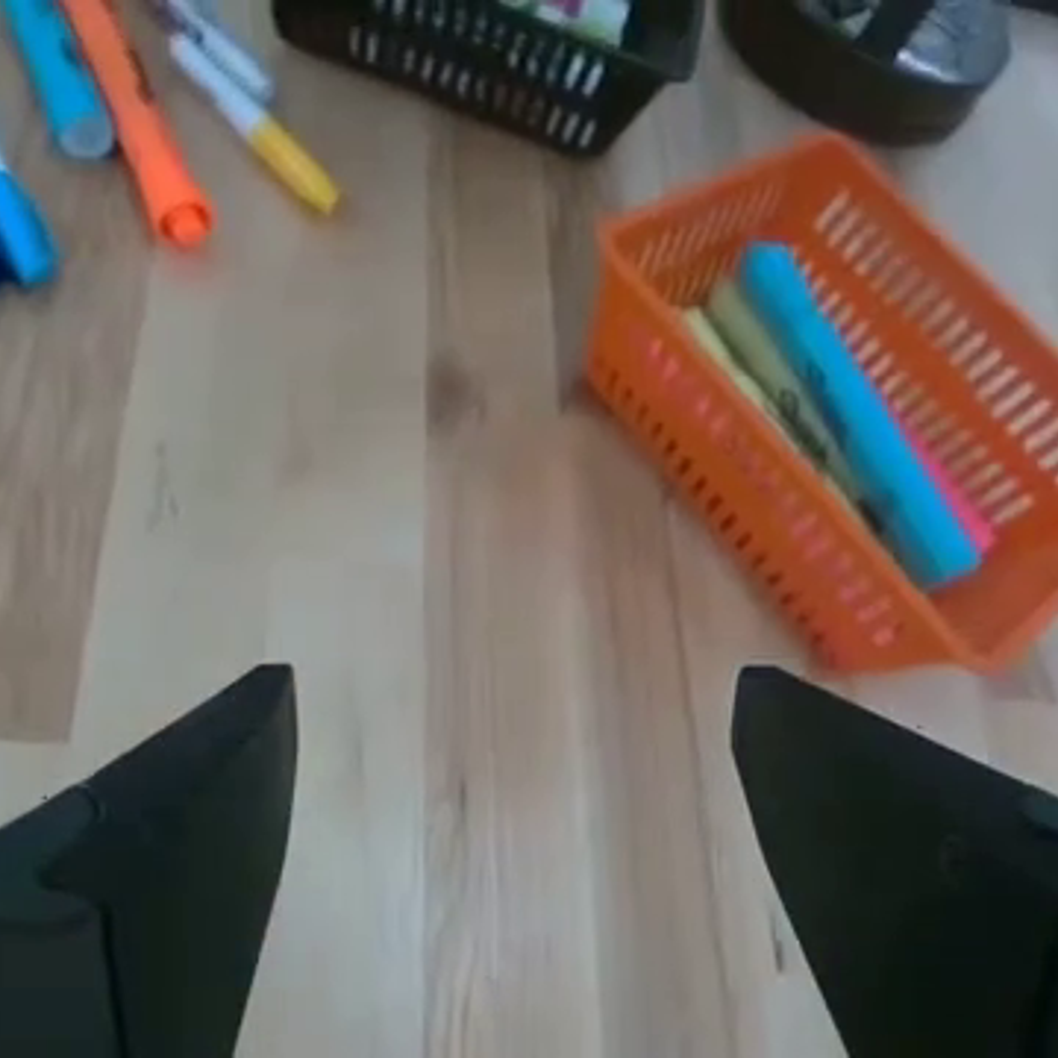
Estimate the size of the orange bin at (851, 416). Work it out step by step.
Physical size ≈ 15.1 cm
Edge pixels: (644, 209), (1053, 618)
Size in pixels = sqrt((1053 - 644)^2 + (618 - 209)^2) = 578 px
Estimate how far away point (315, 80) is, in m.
0.343
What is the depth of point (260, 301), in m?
0.295
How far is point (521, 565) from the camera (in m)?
0.275
